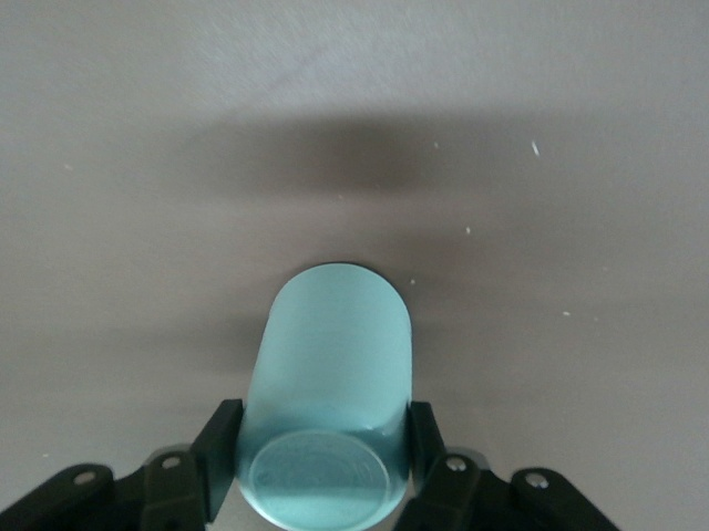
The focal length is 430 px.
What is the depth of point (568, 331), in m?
0.206
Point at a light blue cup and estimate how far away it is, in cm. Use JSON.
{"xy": [324, 448], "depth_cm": 12.7}
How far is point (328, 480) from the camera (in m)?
0.132
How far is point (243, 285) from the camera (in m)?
0.203
